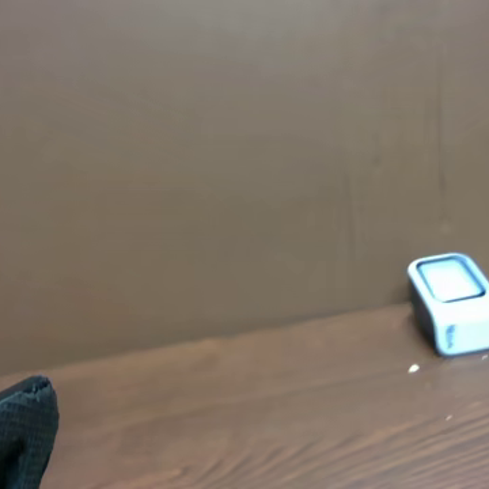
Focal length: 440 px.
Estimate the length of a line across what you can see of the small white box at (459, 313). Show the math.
Actual size ~ 14.0 cm
Edges: (447, 254), (468, 352)
Apparent size = sqrt((468 - 447)**2 + (352 - 254)**2) = 100 px
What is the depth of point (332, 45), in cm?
59.4
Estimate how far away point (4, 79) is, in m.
0.57
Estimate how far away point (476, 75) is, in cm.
62.2
